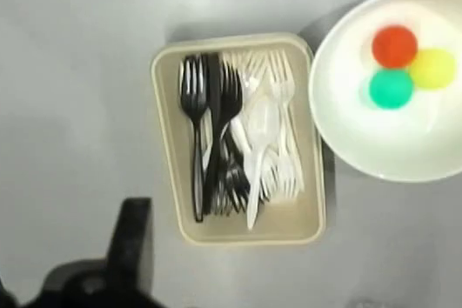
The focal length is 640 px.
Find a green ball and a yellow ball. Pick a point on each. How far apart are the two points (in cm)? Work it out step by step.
Green ball: pixel (391, 82), depth ≈ 57.7 cm
Yellow ball: pixel (433, 63), depth ≈ 56.5 cm
Offset across the image ≈ 3.8 cm
Depth offset = 57.7 - 56.5 = 1.2 cm
Total distance = √(offset across the image² + depth offset²) = √(3.8² + 1.2²) = 4.0 cm
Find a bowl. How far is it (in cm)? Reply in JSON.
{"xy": [422, 141], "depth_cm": 59.7}
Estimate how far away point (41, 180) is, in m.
0.73
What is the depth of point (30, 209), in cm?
75.0
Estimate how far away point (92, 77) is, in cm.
66.6
